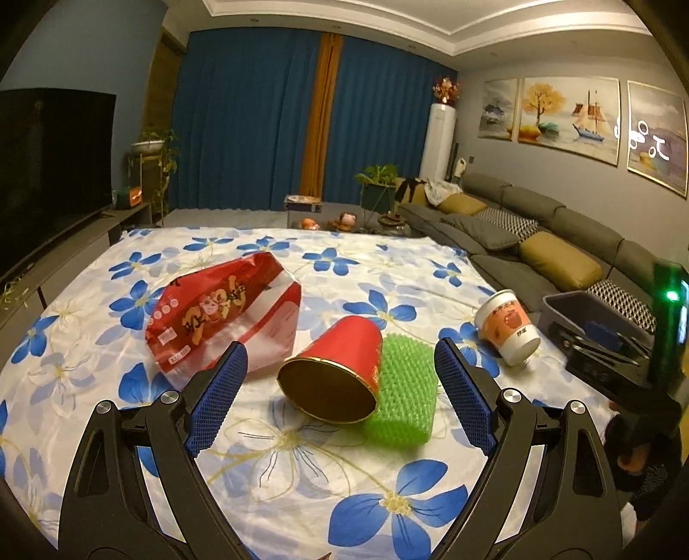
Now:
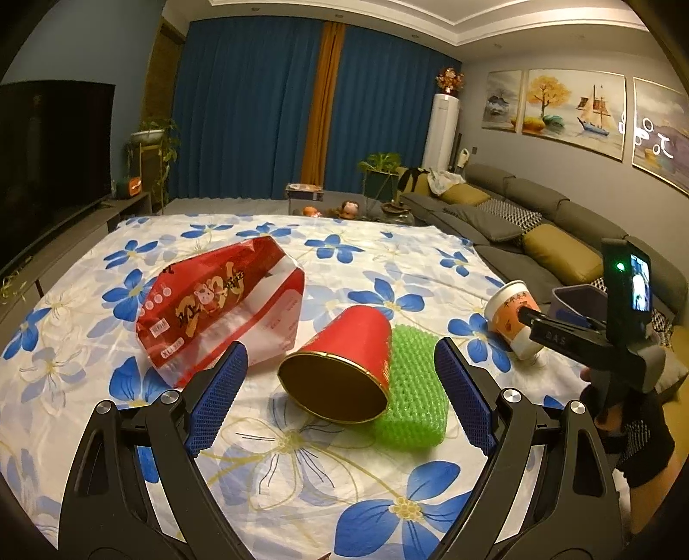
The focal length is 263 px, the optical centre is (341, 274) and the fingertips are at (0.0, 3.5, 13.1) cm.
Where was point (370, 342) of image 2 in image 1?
[362, 349]
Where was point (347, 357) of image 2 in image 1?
[340, 363]
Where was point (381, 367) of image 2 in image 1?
[370, 371]
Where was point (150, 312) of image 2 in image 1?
[158, 321]
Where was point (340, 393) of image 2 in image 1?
[334, 396]
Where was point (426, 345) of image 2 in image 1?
[416, 352]
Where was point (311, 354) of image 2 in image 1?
[307, 359]
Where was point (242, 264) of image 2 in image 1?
[244, 278]
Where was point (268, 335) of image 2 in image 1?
[269, 344]
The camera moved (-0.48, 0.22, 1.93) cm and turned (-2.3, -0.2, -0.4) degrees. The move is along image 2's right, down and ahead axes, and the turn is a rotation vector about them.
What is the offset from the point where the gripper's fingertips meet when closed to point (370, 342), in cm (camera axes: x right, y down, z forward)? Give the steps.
In image 1: (362, 349)
Lens distortion: small
Without the rotation = (362, 349) rotated by (2.3, 0.2, 0.4) degrees = (362, 338)
Shift in x = 362 - 370 = -8 px, too small to triangulate
Estimated depth ≈ 17.7 cm
Right of the camera = (x - centre x) * depth / focal length = (370 - 341) * 17.7 / 263 = 2.0 cm
Down from the camera = (y - centre y) * depth / focal length = (342 - 274) * 17.7 / 263 = 4.6 cm
Offset = (right, down, depth) - fingertips = (2.0, 4.6, 17.7) - (0.0, 3.5, 13.1) = (2.0, 1.1, 4.6) cm
Between the fingers? no
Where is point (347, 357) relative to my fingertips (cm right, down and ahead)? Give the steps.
In image 1: (340, 363)
Lens distortion: small
Without the rotation = (340, 363) rotated by (2.3, 0.2, 0.4) degrees = (340, 351)
Shift in x = 340 - 347 = -7 px, too small to triangulate
Estimated depth ≈ 15.0 cm
Right of the camera ≈ 0.3 cm
Down from the camera ≈ 4.9 cm
Offset = (right, down, depth) - fingertips = (0.3, 4.9, 15.0) - (0.0, 3.5, 13.1) = (0.3, 1.4, 1.9) cm
Between the fingers? no
